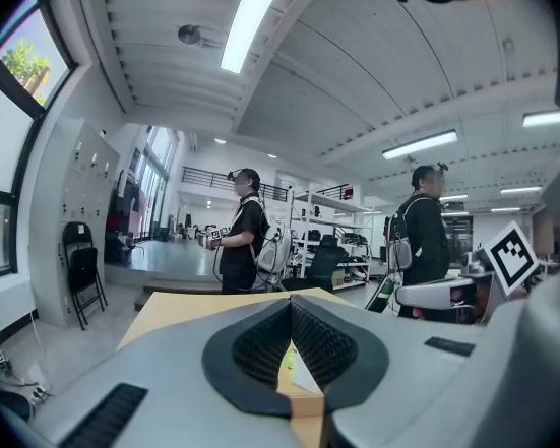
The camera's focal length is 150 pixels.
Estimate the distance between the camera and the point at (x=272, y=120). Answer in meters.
2.12 m

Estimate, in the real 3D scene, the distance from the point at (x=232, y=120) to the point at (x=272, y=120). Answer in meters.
0.65 m

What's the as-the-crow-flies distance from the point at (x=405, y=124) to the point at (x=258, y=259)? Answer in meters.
2.49 m

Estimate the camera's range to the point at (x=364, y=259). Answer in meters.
3.13 m

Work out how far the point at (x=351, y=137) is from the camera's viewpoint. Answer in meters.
2.25 m

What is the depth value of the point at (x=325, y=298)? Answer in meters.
0.82 m

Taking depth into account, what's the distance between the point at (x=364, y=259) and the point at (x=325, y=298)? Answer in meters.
2.86 m

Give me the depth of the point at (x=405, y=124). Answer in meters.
1.49 m

